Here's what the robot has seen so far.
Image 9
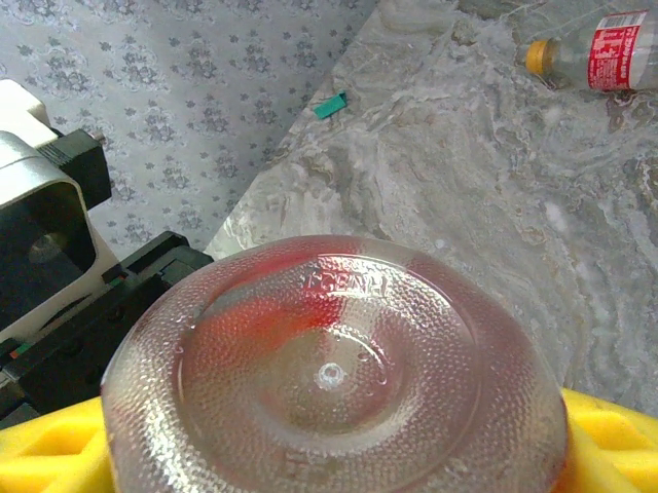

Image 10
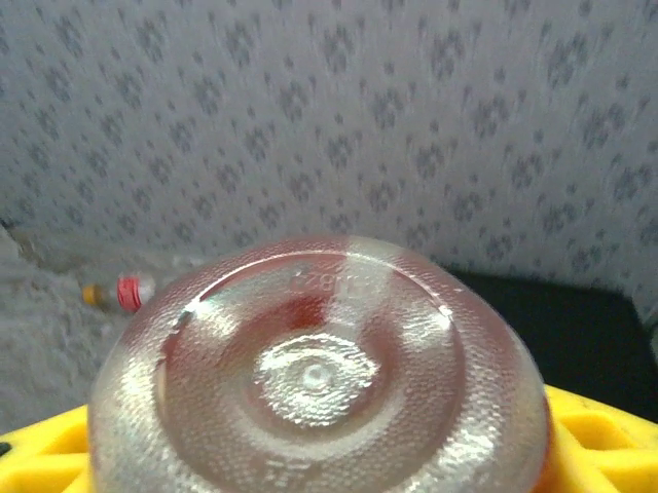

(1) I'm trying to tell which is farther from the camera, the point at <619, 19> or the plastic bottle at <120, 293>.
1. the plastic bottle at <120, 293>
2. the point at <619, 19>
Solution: 1. the plastic bottle at <120, 293>
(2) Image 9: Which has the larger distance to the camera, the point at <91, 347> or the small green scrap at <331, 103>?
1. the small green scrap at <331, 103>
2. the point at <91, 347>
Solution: 1. the small green scrap at <331, 103>
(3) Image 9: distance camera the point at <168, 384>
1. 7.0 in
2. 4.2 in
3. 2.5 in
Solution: 3. 2.5 in
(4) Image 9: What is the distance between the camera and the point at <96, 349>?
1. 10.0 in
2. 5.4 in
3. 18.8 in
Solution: 2. 5.4 in
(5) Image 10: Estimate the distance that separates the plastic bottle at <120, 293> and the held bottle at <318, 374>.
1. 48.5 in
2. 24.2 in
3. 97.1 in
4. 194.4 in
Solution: 2. 24.2 in
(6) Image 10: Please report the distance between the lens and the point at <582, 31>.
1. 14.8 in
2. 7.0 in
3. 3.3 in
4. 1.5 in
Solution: 1. 14.8 in
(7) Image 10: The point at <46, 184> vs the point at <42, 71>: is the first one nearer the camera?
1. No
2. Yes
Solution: 1. No
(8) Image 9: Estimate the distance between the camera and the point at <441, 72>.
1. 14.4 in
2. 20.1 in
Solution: 2. 20.1 in
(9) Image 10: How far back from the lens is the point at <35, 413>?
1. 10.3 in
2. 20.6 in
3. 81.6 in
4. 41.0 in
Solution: 2. 20.6 in
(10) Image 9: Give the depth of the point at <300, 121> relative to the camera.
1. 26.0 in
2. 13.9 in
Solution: 1. 26.0 in
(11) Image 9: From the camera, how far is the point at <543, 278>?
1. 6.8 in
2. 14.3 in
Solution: 2. 14.3 in
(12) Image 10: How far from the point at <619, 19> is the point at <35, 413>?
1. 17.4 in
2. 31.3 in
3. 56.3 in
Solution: 2. 31.3 in
